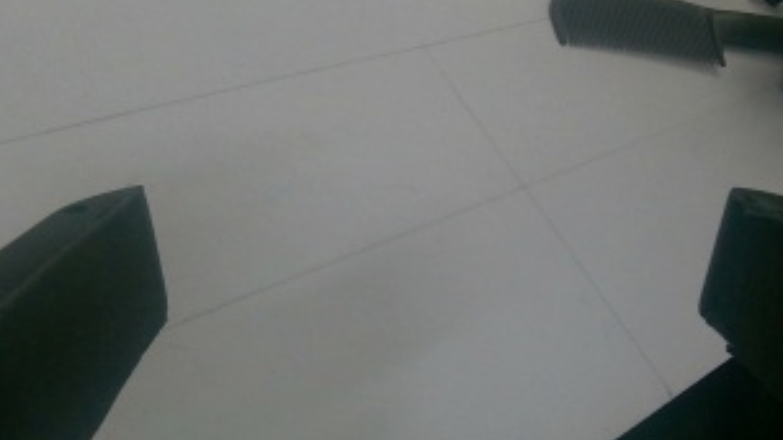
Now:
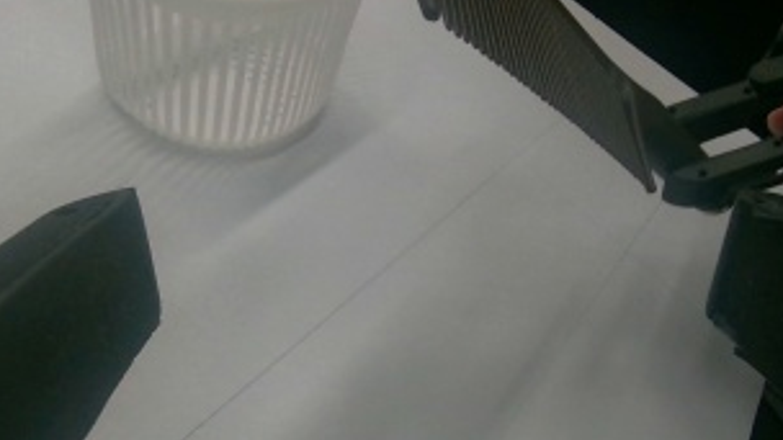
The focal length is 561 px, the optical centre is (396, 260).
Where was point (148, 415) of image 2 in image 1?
[470, 13]
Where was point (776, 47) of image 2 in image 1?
moved
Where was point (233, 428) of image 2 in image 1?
[521, 38]
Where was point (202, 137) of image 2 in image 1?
out of view
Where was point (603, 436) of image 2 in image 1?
out of view
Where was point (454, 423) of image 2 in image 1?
[674, 94]
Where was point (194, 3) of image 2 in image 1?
out of view
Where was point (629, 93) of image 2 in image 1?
moved
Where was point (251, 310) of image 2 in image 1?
out of view
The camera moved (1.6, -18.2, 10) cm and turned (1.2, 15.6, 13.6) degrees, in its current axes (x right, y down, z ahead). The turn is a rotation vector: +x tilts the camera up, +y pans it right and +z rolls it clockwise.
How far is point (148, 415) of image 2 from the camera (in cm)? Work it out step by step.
In image 1: (470, 13)
Lens distortion: small
Without the rotation = (470, 13) rotated by (-1.2, -15.6, -13.6) degrees = (258, 31)
Disparity in y = 31 - 415 = -384 px
Pixels from centre = 31 - 260 = -229 px
Depth = (focal length * move down - pixels from centre * move ahead) / disparity = (561 * (-18.2) - (-229) * 10) / (-384) = (-10210.2 - (-2290)) / (-384) = -7920.2 / (-384) = 20.6 cm
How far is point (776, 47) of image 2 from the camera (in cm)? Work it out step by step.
In image 1: it moved, so can't triangulate
Estimated depth ≈ 22.2 cm
